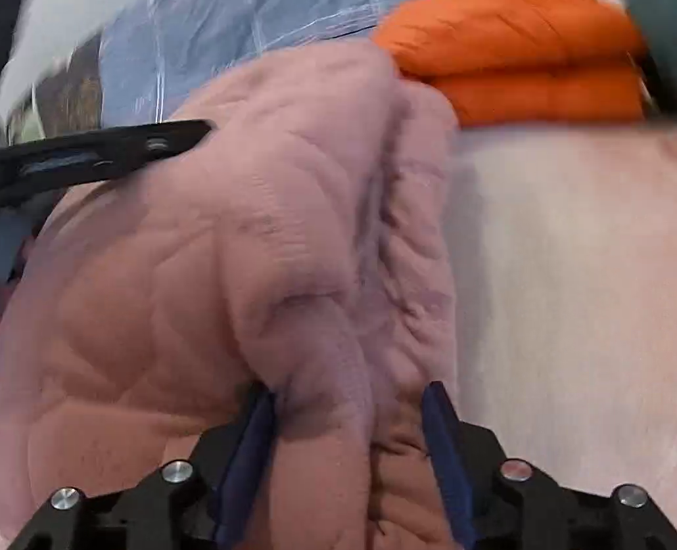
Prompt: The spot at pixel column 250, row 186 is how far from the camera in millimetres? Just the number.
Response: 113

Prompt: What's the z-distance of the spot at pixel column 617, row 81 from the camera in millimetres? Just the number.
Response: 190

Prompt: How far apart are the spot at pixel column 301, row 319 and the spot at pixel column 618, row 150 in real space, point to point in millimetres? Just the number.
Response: 196

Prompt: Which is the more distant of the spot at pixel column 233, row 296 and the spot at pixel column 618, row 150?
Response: spot at pixel column 618, row 150

